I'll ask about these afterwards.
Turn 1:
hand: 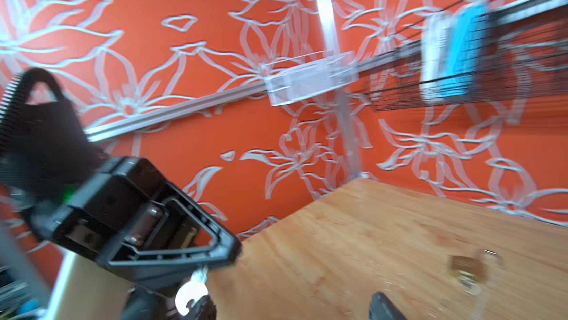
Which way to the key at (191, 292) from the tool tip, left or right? left
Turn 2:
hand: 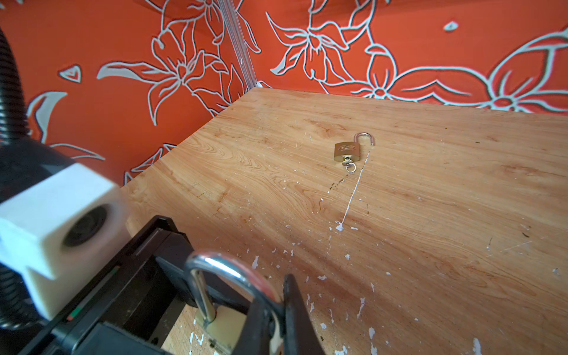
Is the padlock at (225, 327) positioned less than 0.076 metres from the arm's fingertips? Yep
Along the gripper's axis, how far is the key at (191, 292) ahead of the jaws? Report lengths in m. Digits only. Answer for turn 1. 0.032
